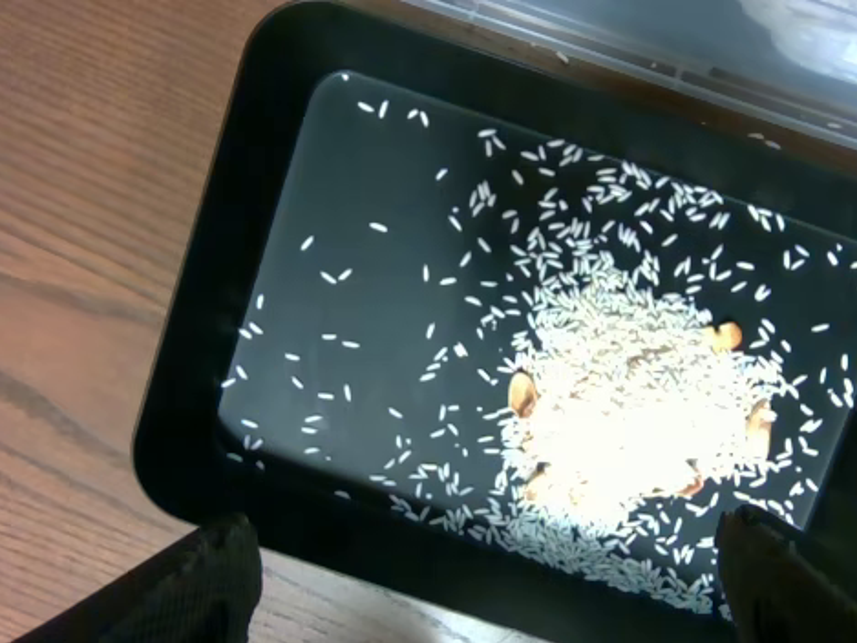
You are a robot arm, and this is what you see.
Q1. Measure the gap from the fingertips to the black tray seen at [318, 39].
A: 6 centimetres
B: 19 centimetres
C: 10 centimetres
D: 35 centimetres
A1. B

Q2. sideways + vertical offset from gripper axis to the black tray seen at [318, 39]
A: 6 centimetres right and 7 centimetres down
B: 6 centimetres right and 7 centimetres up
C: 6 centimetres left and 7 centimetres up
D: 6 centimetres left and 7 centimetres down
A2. C

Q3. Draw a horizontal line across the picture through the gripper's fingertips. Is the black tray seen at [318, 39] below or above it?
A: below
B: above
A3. B

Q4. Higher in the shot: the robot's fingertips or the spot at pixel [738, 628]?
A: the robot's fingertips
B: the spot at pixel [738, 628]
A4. A

